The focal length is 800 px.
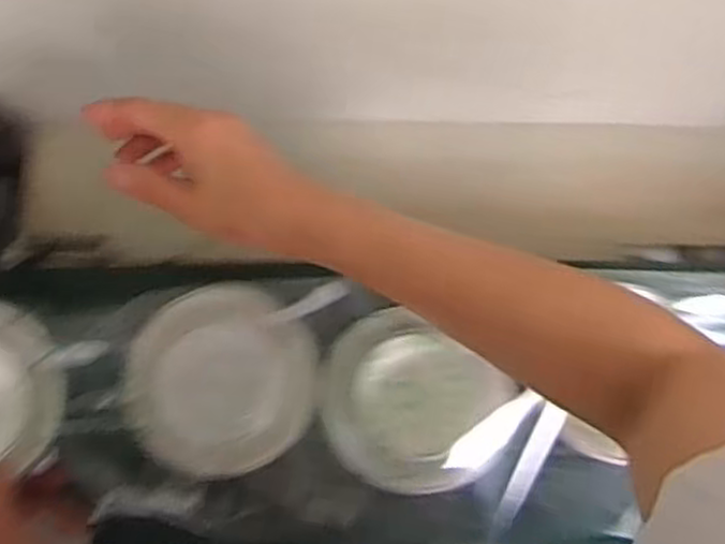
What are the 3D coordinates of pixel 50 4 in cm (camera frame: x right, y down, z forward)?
(-20.1, -17.3, 49.5)

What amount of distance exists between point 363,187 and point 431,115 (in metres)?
0.08

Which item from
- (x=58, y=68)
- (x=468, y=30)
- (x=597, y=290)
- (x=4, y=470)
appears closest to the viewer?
(x=597, y=290)

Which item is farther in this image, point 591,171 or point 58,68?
point 591,171

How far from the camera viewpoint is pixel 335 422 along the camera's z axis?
0.50m

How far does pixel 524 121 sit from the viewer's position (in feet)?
2.14

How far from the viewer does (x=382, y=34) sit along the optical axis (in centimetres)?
61.7

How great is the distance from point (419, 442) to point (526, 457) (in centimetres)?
6.6

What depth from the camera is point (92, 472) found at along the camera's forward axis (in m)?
0.49

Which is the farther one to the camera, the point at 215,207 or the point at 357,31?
the point at 357,31

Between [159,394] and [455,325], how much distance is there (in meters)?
0.19

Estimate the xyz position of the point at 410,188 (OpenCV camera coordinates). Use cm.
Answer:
(4.0, -7.1, 67.7)

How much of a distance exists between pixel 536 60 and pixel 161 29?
0.948 feet

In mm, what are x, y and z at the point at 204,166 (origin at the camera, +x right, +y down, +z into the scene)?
(-82, -55, 407)

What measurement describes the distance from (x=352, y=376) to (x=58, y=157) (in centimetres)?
31.1

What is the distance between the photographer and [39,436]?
0.48m

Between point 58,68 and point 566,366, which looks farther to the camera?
point 58,68

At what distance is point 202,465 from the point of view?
46.2 cm

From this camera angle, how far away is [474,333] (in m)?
0.43

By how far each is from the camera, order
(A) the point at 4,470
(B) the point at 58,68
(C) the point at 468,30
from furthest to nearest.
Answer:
(C) the point at 468,30
(B) the point at 58,68
(A) the point at 4,470

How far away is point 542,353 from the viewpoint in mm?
417

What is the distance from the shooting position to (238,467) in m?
0.47

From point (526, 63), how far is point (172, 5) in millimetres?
277
